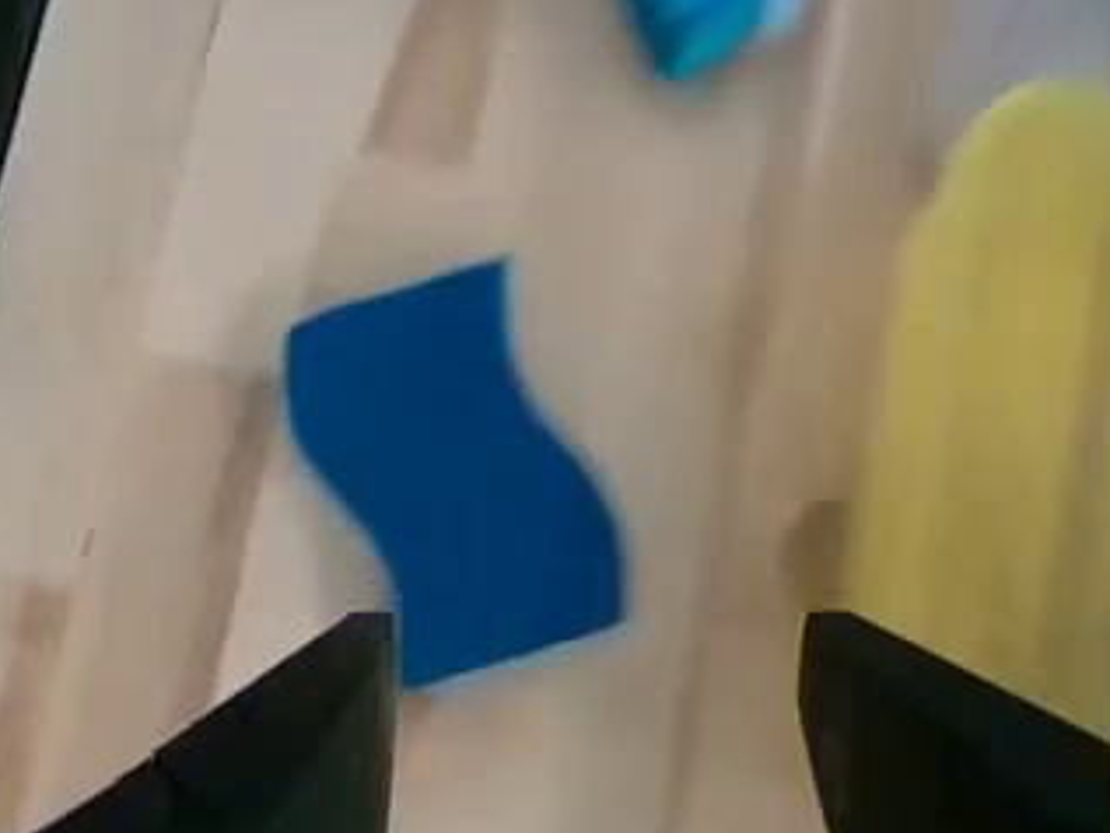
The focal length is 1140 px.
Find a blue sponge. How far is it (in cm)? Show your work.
Pixel: (435, 453)
Endpoints: (377, 297), (527, 652)
Apparent span = √((527 − 377)² + (652 − 297)²) = 385 px
Physical span ≈ 10.4 cm
Distance from the camera = focal length × physical span / apparent span = 1140 × 10.4 / 385 = 30.8 cm
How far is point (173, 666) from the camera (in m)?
0.312
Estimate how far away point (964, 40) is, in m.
0.336
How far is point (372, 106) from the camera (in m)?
0.333
